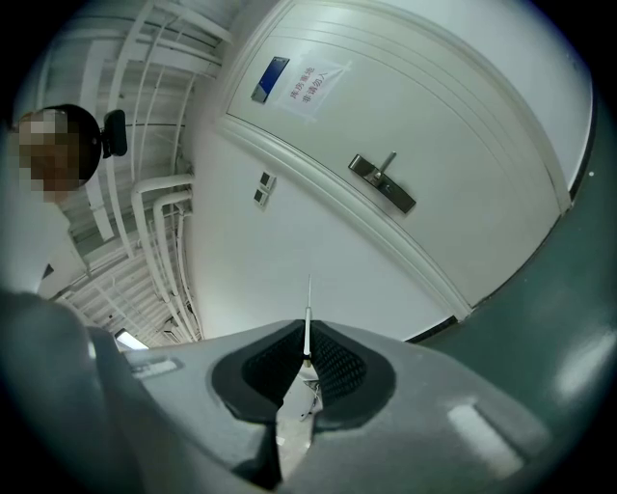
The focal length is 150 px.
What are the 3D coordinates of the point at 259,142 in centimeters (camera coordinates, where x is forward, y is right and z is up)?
(66.0, -26.4, 55.8)

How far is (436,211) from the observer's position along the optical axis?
1.672ft

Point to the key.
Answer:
[307, 323]

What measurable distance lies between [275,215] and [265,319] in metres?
1.112

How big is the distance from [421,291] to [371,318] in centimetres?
36.7

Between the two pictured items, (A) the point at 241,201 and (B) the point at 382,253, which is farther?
(A) the point at 241,201

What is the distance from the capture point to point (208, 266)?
1.412 metres

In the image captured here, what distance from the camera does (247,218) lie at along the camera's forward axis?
91.3 cm

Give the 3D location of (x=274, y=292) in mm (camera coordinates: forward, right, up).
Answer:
(1122, -281, -370)

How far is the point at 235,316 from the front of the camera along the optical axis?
1.670 metres

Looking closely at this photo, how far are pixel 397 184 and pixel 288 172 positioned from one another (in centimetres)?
51.0

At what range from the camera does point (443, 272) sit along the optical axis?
0.591 meters

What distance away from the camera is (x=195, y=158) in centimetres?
88.7

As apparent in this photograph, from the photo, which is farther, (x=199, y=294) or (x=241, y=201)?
(x=199, y=294)

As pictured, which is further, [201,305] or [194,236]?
[201,305]

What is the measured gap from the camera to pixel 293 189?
71.8 centimetres

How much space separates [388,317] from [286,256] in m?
0.764

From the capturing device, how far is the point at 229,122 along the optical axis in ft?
2.181
